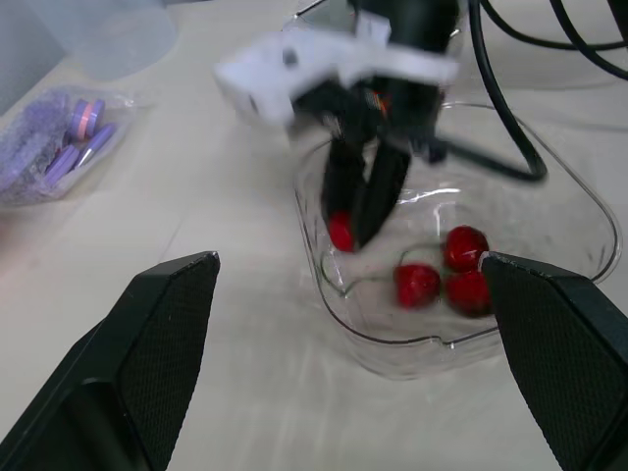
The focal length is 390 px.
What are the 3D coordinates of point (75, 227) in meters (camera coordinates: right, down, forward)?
(-0.235, -0.009, 0.376)

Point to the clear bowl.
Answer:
[412, 345]

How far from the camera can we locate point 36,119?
44.0 centimetres

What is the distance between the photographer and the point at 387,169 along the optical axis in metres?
0.212

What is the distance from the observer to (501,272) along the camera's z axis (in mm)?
92

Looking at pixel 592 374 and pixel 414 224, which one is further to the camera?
pixel 414 224

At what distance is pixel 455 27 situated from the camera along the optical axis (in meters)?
0.172

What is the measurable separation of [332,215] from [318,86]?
0.404ft

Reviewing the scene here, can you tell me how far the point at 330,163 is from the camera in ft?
0.819

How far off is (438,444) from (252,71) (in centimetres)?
19.3

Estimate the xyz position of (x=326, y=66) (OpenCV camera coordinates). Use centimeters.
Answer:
(0.4, -6.7, 15.3)

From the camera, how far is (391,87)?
164 millimetres

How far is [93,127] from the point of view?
1.505ft

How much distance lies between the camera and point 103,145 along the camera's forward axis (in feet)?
1.498

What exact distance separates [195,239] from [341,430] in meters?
0.196

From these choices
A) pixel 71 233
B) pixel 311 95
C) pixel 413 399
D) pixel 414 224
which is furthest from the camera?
pixel 71 233

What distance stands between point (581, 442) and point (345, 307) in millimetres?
189

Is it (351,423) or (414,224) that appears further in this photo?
(414,224)
